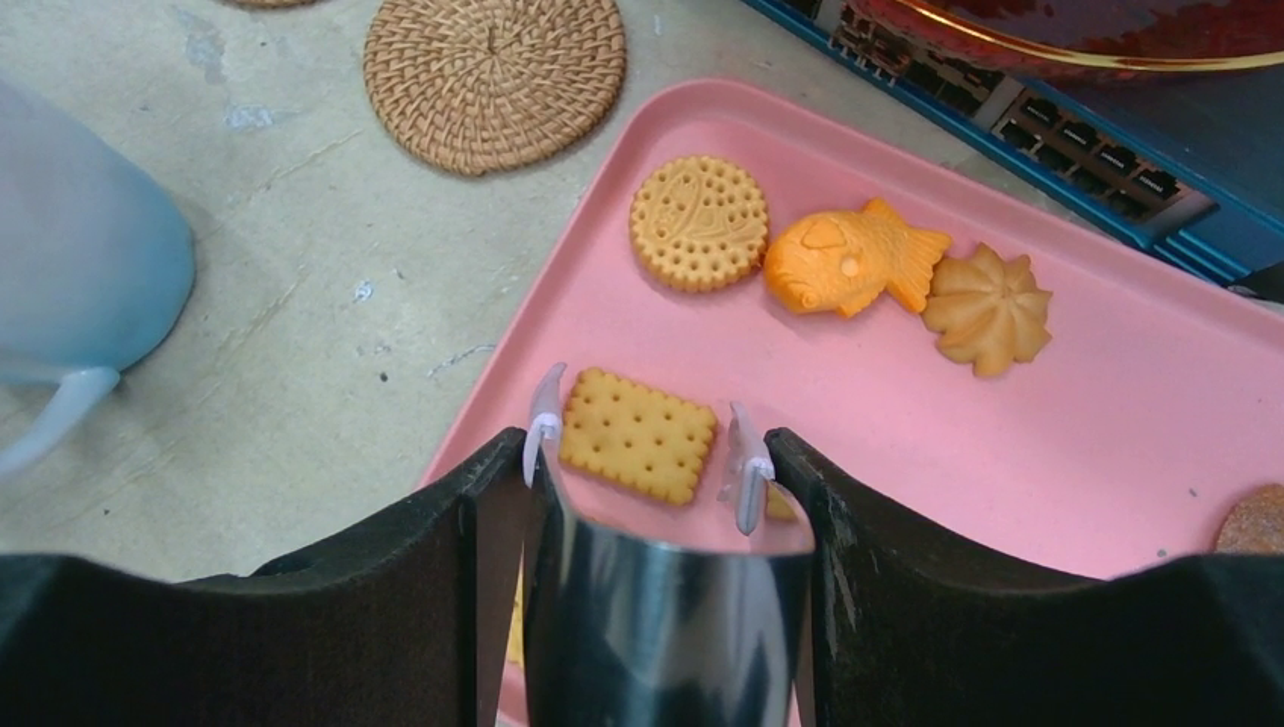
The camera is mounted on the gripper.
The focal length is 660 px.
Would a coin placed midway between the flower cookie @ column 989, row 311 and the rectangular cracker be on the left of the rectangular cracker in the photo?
No
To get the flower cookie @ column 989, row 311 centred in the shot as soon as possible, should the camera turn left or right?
Right
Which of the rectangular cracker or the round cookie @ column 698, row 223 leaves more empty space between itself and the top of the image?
The rectangular cracker
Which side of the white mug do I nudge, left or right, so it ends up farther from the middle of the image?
Right
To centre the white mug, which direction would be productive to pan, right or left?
Left
